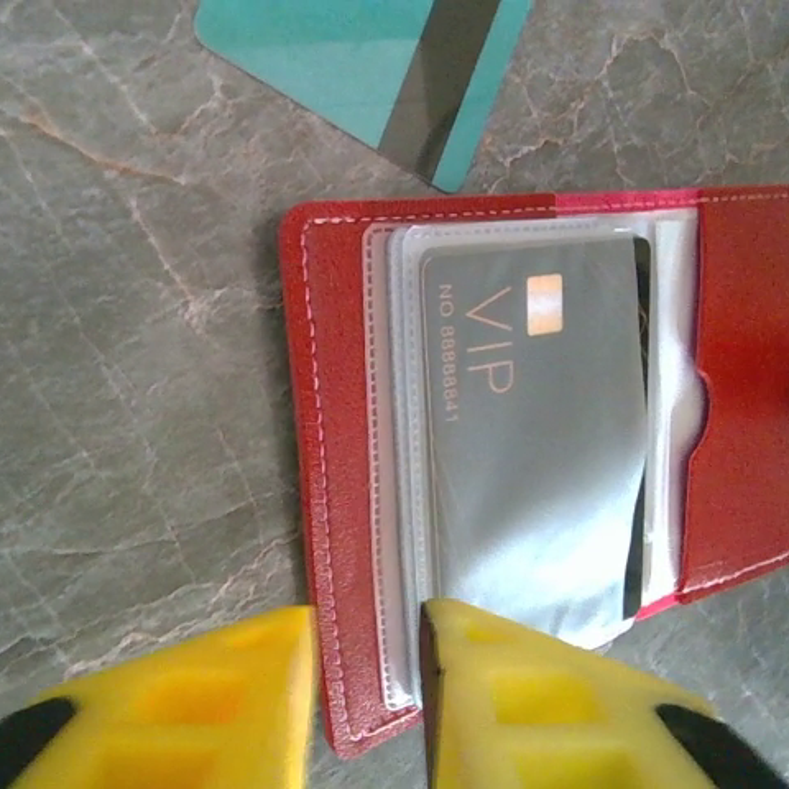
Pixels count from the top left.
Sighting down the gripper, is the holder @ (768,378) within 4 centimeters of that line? no
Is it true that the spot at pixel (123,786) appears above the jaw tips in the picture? no
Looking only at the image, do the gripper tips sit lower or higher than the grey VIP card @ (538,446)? lower
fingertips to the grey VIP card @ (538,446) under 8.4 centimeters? yes
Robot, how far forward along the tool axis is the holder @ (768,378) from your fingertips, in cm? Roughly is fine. 8 centimeters
